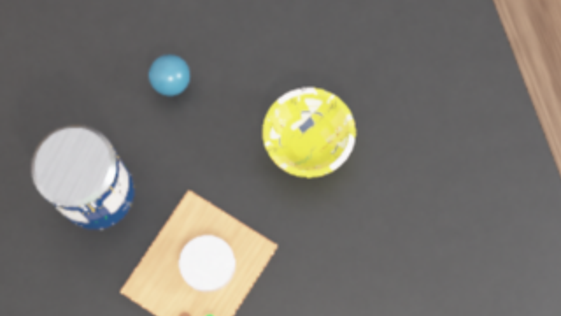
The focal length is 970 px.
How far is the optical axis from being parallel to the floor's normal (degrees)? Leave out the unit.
15
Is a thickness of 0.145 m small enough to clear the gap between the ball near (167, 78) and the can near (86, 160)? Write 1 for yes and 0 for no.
0
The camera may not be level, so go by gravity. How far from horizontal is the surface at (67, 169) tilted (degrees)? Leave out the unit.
0
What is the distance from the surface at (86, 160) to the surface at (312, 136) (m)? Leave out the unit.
0.232
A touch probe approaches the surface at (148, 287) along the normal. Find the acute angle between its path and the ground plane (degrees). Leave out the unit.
90
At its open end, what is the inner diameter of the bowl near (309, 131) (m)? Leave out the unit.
0.077
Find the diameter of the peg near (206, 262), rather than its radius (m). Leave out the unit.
0.051
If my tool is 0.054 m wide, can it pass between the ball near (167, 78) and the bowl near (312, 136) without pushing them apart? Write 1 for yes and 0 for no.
1
